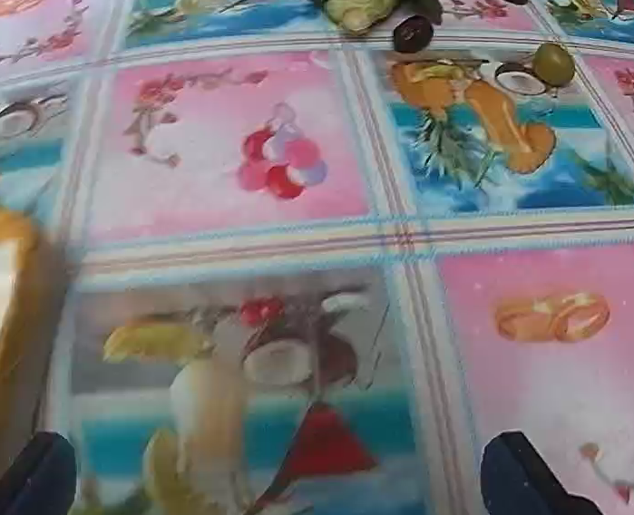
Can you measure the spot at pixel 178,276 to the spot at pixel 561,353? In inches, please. 6.1
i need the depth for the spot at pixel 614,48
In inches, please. 13.0
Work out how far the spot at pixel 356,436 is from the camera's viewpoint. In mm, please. 182
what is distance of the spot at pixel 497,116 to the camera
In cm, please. 27.8
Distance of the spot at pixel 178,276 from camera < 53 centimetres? Yes
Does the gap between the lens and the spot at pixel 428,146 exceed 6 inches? Yes
